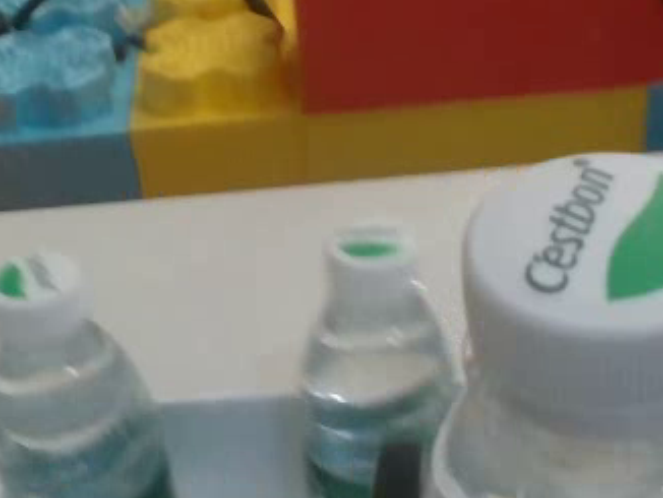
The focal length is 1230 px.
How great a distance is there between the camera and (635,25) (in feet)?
3.35

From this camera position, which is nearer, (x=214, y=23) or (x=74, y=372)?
(x=74, y=372)

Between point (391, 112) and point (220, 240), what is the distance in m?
0.35

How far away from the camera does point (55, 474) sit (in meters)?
0.42

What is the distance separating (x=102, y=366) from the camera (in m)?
0.42

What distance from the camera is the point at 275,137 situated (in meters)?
1.07

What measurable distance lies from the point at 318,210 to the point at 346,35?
0.29 m

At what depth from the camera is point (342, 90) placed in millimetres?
1047

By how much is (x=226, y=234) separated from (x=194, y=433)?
0.24m

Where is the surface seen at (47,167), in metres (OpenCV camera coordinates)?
(-0.245, -0.070, 1.072)

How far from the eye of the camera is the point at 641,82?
3.459ft

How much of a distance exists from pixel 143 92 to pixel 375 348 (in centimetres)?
71.1

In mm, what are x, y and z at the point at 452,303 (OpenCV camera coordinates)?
(68, 31, 688)

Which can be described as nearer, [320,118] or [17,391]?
[17,391]

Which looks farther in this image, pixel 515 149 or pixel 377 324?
pixel 515 149

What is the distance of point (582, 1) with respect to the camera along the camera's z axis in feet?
3.30

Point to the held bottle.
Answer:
(609,454)

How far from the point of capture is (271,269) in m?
0.72
